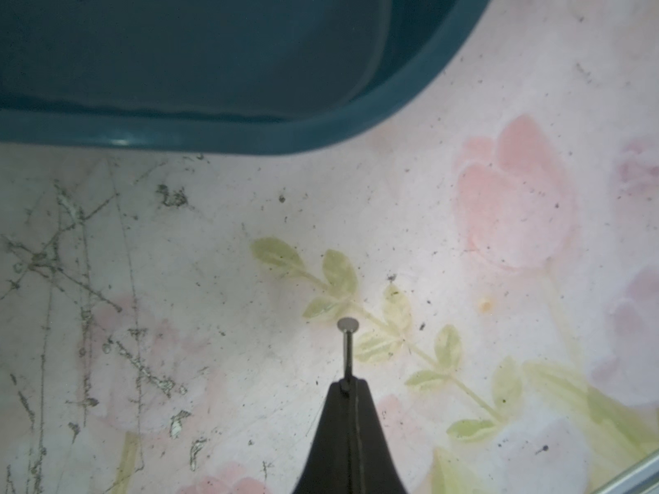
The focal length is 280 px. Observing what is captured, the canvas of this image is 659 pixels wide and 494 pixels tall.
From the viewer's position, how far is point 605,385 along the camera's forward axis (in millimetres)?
139

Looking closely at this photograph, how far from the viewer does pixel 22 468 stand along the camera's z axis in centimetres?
16.2

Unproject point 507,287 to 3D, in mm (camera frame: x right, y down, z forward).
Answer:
(87, 19, 129)

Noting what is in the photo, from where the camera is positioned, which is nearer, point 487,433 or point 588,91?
point 588,91

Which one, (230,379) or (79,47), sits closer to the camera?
(79,47)

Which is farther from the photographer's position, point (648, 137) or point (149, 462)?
point (149, 462)

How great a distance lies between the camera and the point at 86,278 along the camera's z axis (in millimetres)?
137

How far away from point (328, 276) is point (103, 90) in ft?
0.376

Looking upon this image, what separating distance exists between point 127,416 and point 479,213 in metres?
0.200

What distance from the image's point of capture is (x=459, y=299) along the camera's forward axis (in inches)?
5.19

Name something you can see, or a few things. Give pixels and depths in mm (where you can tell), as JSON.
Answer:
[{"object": "storage box", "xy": [255, 139]}, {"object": "desktop", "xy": [512, 299], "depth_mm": 131}]

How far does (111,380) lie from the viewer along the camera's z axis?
148 millimetres

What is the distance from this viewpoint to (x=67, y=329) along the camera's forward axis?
14.3 cm

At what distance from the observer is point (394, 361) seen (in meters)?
0.140

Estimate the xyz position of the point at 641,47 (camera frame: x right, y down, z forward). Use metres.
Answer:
(0.130, -0.078, 0.105)

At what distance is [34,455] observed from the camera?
160mm

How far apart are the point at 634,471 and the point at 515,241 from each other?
6.12 inches

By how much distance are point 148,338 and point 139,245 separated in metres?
0.044
